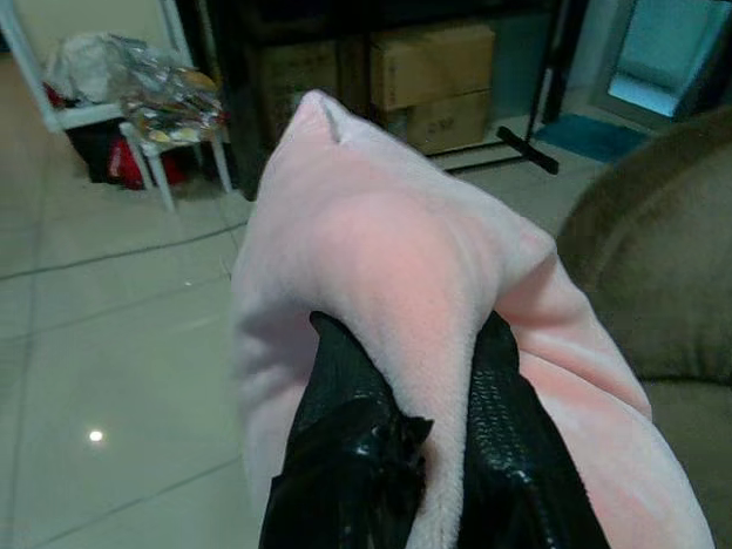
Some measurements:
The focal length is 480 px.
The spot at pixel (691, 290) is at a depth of 0.51 metres.
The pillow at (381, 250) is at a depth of 0.07 metres.
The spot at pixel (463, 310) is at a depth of 0.07 metres.
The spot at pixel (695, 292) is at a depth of 0.51 metres.
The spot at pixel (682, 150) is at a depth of 0.50 metres.
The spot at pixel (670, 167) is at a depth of 0.50 metres.
